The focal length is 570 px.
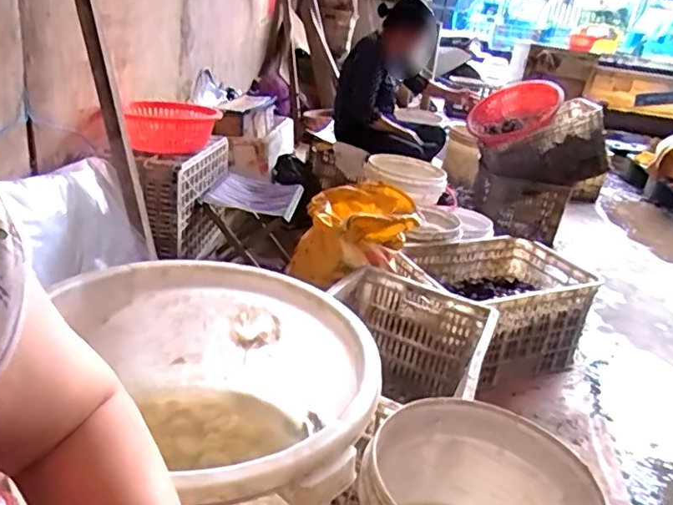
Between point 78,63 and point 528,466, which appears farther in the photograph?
point 78,63

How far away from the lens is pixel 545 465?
0.843 metres

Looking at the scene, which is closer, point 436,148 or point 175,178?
point 175,178

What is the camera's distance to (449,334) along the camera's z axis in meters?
1.400

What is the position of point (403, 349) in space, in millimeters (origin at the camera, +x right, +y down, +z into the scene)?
(169, 244, 1439)

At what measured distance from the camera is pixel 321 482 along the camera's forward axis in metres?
0.543

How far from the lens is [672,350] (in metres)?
1.885

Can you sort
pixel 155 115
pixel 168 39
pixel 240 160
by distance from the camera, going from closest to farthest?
pixel 155 115 → pixel 168 39 → pixel 240 160

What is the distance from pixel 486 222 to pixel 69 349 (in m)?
1.880

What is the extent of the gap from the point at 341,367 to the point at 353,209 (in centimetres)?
88.3

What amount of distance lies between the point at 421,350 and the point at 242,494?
981 mm

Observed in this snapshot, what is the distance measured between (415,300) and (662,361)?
96.1 cm

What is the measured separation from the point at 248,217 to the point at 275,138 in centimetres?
69.9

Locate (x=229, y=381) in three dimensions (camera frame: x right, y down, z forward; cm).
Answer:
(-17.7, 21.2, 93.7)

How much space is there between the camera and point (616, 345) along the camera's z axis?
191.5cm

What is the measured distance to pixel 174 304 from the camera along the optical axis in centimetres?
92.4

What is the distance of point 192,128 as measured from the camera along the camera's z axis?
1.764 meters

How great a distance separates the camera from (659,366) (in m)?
1.818

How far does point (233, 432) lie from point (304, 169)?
60.85 inches

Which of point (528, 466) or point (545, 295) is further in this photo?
point (545, 295)

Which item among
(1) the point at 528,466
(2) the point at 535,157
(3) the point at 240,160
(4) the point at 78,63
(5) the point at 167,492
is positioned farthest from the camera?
(2) the point at 535,157

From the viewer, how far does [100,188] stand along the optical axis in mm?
1473

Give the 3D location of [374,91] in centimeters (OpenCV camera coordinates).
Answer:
(18.2, -77.5, 276.5)
